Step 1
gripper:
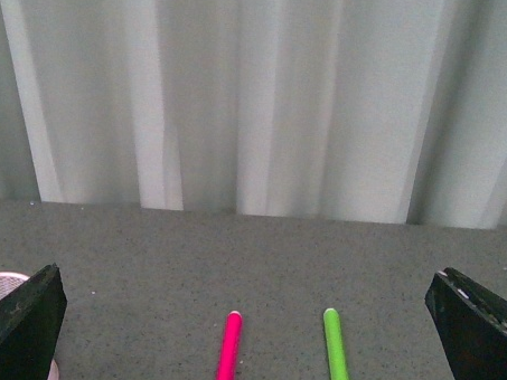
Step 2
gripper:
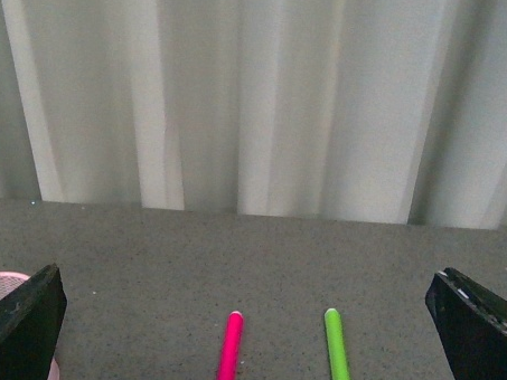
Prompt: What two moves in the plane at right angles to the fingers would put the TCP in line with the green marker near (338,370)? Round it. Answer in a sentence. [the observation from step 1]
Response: Slide 5 in right and 11 in down.

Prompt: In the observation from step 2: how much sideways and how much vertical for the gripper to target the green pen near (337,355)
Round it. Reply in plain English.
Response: Needs 5 in right and 11 in down to point at the green pen near (337,355).

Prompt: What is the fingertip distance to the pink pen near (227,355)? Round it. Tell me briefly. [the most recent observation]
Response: My estimate: 14 in.

